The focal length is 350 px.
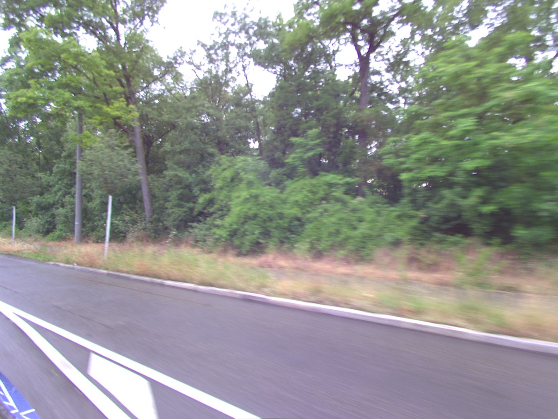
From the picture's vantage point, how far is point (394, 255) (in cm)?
1114

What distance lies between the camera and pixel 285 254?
1348 cm

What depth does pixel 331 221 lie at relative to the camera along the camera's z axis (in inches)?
518

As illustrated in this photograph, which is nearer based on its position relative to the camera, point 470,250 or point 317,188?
point 470,250

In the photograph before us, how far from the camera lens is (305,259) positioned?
1303 cm

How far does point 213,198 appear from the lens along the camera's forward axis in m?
17.4

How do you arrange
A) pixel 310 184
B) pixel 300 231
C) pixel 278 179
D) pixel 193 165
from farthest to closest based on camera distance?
pixel 193 165
pixel 278 179
pixel 310 184
pixel 300 231

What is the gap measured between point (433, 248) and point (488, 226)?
1813 mm

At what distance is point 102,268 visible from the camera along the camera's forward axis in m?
11.1

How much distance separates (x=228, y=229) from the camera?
14547 mm

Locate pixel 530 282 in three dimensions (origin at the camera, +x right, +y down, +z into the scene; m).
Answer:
(5.97, 1.70, 8.34)

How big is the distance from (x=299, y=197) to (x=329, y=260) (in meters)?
3.93

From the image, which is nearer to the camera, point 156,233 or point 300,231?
point 300,231

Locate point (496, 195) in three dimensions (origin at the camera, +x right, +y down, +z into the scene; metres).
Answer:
(5.97, -0.37, 9.62)

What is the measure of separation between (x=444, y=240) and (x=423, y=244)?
2.09ft

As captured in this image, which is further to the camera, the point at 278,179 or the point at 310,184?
the point at 278,179

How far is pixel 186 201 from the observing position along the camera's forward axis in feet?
67.5

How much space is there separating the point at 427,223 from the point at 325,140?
29.0 ft

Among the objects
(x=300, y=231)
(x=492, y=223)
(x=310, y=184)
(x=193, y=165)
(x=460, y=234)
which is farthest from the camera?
(x=193, y=165)

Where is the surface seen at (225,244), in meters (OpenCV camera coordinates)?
(-2.33, 1.46, 15.03)

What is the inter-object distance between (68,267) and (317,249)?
889 centimetres

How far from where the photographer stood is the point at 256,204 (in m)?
14.6

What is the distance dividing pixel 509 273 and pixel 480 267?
169 cm
